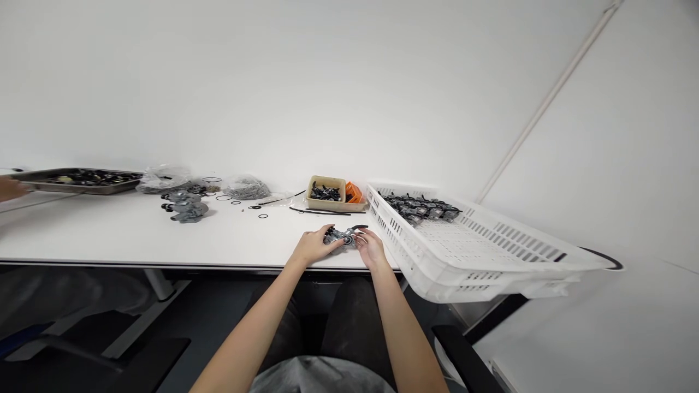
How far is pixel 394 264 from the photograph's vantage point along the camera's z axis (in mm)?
437

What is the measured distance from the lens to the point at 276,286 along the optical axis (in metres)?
0.307

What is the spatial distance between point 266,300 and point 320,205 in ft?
1.376

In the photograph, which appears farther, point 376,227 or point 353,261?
point 376,227

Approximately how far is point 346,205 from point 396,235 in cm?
26.4

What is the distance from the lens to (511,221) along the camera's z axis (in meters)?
0.563

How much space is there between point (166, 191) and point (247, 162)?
38.1cm

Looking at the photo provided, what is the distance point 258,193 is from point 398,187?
0.642m

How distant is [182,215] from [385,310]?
0.577 metres

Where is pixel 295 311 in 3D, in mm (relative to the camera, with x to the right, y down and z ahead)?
(-167, 483, 531)

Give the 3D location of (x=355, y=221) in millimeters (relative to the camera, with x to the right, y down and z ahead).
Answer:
(25, 132, 643)

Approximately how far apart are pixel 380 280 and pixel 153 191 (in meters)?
0.819

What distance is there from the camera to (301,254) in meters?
0.365

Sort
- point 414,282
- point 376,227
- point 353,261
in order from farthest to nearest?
point 376,227
point 353,261
point 414,282

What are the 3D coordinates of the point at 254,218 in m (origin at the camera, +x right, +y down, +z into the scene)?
(-0.306, 0.099, 0.555)

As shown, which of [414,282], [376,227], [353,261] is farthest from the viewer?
[376,227]

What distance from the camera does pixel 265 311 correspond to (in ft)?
0.902

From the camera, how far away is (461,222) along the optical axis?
0.747 m

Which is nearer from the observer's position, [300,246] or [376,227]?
[300,246]

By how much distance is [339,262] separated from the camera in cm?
40.8

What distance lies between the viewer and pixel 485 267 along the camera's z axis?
29.2cm

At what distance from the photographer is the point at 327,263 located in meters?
0.401
